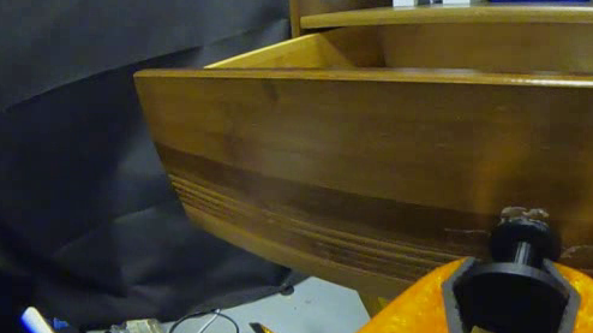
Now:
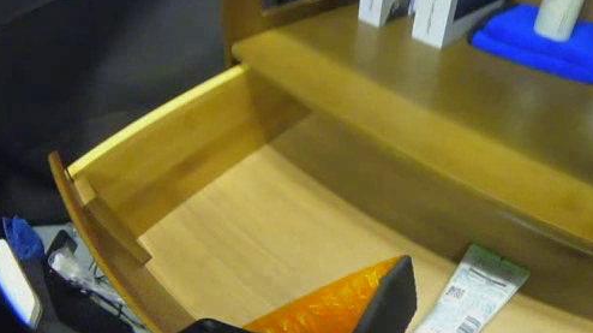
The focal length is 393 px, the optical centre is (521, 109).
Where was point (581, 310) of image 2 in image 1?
out of view
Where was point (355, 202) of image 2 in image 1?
hidden
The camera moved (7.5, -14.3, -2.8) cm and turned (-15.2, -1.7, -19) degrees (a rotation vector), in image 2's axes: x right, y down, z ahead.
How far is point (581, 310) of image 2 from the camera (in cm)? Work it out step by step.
Same point in image 1: out of view, so can't triangulate
Depth ≈ 27.8 cm
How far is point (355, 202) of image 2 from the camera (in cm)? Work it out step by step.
Same point in image 1: hidden, so can't triangulate
Depth ≈ 30.5 cm
